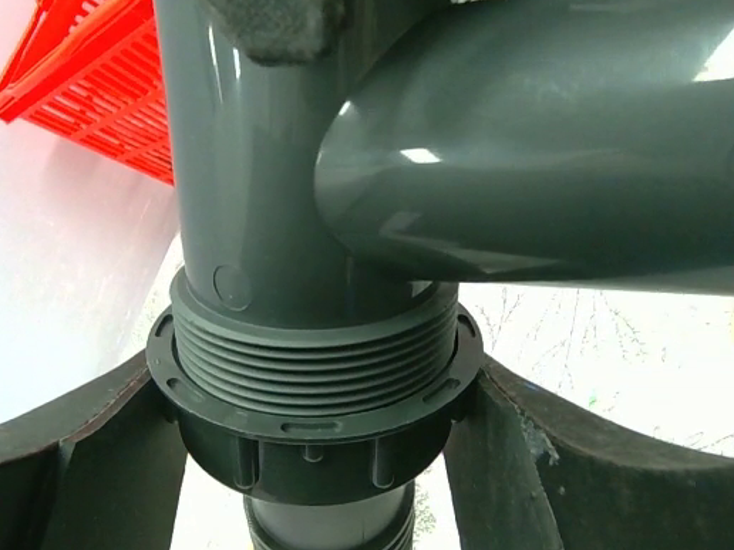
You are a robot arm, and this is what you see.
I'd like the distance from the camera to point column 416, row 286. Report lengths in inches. 3.7 inches
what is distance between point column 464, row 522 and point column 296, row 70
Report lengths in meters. 0.096 meters
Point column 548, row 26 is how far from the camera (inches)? 2.6 inches
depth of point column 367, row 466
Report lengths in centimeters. 9.7 centimeters
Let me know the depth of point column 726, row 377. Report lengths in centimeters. 27.2 centimeters
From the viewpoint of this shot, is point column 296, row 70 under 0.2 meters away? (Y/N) Y
